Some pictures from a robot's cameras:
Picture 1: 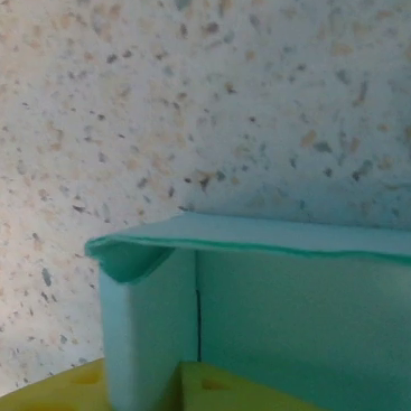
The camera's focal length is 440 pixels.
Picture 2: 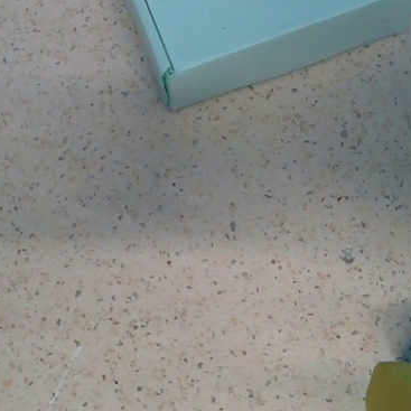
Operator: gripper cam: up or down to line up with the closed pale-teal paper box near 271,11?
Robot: up
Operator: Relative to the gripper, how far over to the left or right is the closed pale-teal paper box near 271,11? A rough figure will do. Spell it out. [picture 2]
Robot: right by six centimetres
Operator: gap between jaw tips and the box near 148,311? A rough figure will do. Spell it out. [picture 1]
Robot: three centimetres
